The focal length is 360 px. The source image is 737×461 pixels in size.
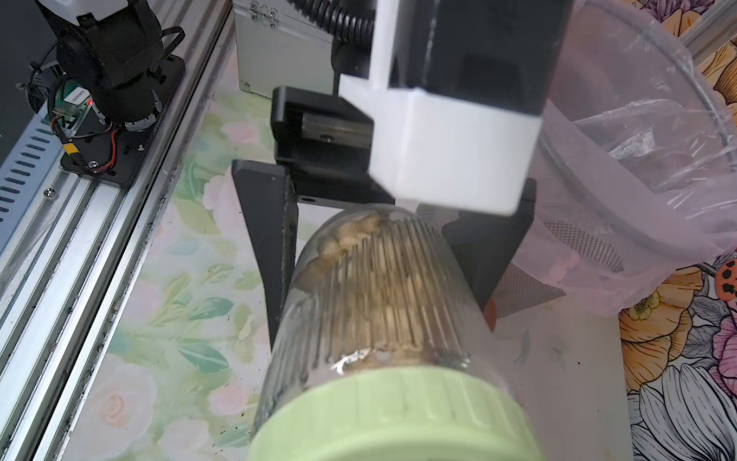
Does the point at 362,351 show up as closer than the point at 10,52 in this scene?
Yes

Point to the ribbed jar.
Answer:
[379,329]

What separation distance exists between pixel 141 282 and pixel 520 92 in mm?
455

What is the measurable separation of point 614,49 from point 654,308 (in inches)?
14.91

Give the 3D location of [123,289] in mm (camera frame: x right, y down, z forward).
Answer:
(-268, 63, 419)

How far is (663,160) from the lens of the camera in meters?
0.364

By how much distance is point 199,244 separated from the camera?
17.89 inches

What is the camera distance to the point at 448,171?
79 millimetres

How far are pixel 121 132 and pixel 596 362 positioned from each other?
72.0cm

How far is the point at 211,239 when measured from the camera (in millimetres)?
460

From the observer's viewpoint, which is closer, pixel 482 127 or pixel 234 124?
pixel 482 127

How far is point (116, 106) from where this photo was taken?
1.462ft

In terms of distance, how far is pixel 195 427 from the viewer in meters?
0.372

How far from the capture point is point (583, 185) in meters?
0.251

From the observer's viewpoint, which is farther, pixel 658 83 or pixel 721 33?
pixel 721 33

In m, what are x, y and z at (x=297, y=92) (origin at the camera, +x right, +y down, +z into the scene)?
(-0.027, -0.050, 0.154)

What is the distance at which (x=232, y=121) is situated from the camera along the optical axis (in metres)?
0.538

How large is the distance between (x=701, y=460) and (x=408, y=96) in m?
0.617
